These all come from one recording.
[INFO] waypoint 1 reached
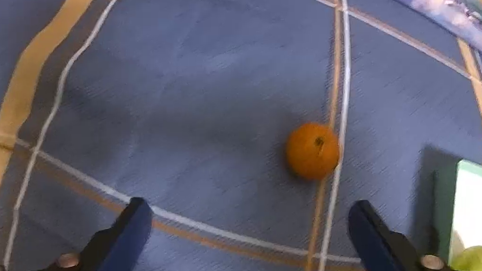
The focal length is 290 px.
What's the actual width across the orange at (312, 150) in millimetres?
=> 35 mm
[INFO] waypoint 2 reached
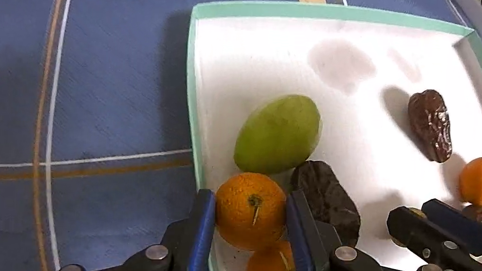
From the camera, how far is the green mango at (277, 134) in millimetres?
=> 143 mm
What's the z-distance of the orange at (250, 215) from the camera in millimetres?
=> 117 mm
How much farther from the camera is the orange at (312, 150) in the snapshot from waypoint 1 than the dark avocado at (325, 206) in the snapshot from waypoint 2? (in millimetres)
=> 32 mm
